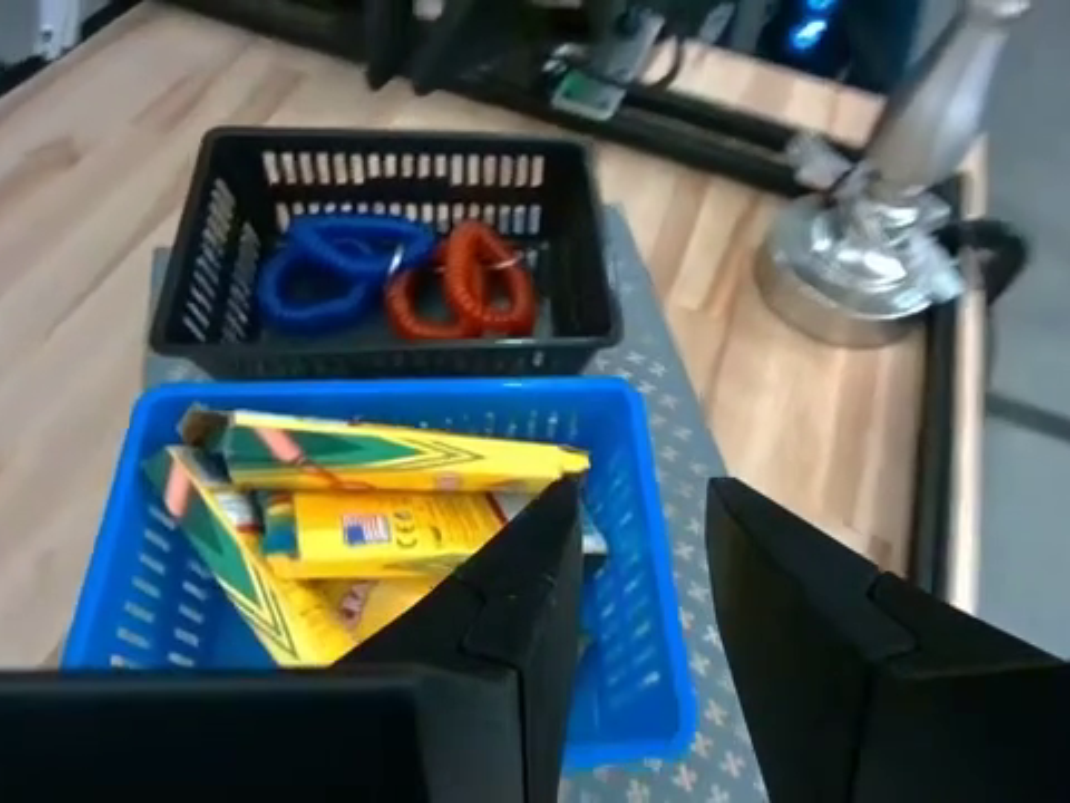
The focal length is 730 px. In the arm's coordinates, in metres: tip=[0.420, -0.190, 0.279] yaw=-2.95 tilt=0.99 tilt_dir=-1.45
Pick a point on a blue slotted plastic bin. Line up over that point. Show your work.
Blue slotted plastic bin: pixel (154, 621)
Going straight down, the gripper lands at: (551, 796)
Offset right in the image ≈ -0.124 m
Offset up in the image ≈ 0.021 m
Image right, in the arm's axes = (cos(yaw), sin(yaw)) = (cos(-2.95), sin(-2.95)) = (-0.982, -0.190)
Image up, in the arm's axes = (-sin(yaw), cos(yaw)) = (0.190, -0.982)
Move = offset right × image right + offset up × image up = -0.124 × (-0.982, -0.190) + 0.021 × (0.190, -0.982) = (0.126, 0.003) m
New position = tip + move = (0.420, -0.190) + (0.126, 0.003) = (0.546, -0.187) m
Length of the move = √(0.126² + 0.003²) = 0.126 m
Already lined up (within 0.02 m)? 0.126 ≥ 0.02, so no
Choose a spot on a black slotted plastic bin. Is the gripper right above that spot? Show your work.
Black slotted plastic bin: pixel (277, 175)
Going straight down, the gripper lands at: (551, 796)
Offset right in the image ≈ -0.133 m
Offset up in the image ≈ 0.208 m
Image right, in the arm's axes = (cos(yaw), sin(yaw)) = (cos(-2.95), sin(-2.95)) = (-0.982, -0.190)
Image up, in the arm's axes = (-sin(yaw), cos(yaw)) = (0.190, -0.982)
Move = offset right × image right + offset up × image up = -0.133 × (-0.982, -0.190) + 0.208 × (0.190, -0.982) = (0.170, -0.179) m
New position = tip + move = (0.420, -0.190) + (0.170, -0.179) = (0.590, -0.369) m
Length of the move = √(0.170² + (-0.179)²) = 0.247 m
Lined up (within 0.02 m)? 0.247 ≥ 0.02, so no
